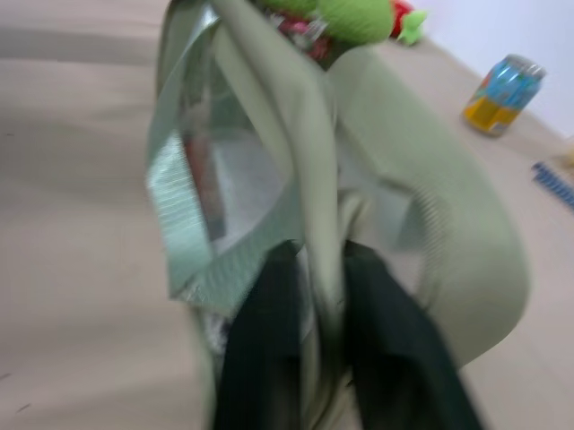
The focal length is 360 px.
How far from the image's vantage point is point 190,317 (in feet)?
0.710

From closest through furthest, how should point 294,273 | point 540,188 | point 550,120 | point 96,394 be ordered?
point 294,273 < point 96,394 < point 540,188 < point 550,120

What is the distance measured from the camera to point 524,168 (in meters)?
0.441

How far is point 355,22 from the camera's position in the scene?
146 millimetres

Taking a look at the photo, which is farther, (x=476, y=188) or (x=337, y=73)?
(x=337, y=73)

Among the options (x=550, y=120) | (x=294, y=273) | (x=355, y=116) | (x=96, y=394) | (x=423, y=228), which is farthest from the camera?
(x=550, y=120)

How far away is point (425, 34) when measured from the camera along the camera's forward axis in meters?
0.685

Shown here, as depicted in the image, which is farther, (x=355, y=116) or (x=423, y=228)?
(x=355, y=116)

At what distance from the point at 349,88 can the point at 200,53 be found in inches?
3.22

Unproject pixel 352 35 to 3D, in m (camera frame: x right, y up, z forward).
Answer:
(0.029, 0.075, 0.147)

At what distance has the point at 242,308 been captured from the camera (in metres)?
0.066

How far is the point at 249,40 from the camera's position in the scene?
132mm

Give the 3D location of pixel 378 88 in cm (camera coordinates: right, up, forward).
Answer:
(3.6, 4.7, 13.2)

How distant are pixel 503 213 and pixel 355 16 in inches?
3.96

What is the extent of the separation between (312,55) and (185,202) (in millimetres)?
102

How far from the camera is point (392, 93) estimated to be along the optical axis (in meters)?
0.129

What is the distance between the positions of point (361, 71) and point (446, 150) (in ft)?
0.168

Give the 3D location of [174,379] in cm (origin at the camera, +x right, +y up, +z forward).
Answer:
(-5.9, -9.0, 19.4)

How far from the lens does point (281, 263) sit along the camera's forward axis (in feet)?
0.239

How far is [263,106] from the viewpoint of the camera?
13.2 cm

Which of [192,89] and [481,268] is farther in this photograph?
[192,89]

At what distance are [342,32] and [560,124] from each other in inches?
21.62

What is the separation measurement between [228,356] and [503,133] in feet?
1.815
